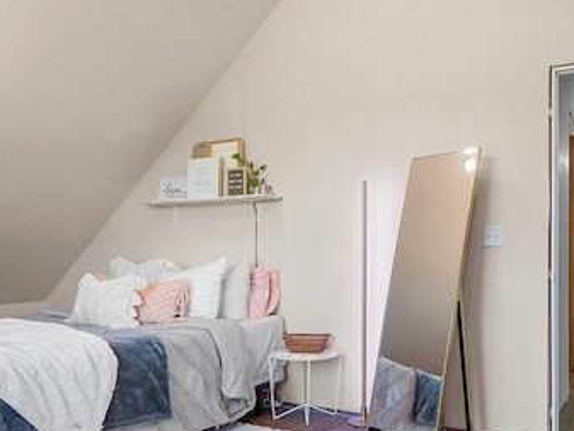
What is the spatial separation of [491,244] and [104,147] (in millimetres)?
2770

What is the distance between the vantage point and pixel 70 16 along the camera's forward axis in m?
3.31

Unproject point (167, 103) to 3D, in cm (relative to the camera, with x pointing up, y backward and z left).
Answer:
(78, -419, 81)

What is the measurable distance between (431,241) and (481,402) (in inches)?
38.2

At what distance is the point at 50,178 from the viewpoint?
4.12m

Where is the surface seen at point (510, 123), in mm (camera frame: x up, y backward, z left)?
(512, -2935, -1236)

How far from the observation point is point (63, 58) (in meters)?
3.49

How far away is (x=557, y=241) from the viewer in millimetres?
2841

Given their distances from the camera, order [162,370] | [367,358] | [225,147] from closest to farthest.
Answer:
[162,370] < [367,358] < [225,147]

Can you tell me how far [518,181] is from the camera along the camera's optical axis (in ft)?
9.45

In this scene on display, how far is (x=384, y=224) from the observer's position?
3378 millimetres

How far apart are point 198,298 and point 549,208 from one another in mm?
2227

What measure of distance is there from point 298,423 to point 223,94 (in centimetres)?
240

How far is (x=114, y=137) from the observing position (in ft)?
13.7

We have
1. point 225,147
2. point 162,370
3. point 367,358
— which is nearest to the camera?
point 162,370

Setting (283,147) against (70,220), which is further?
(70,220)

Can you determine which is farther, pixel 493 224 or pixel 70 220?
pixel 70 220

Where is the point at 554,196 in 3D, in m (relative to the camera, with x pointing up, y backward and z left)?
(0.11, -2.78, -1.44)

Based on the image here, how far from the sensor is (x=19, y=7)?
3.13m

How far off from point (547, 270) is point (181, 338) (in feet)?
6.56

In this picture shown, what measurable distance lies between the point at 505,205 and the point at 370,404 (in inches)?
53.7

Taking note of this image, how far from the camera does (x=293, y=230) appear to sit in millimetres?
3775
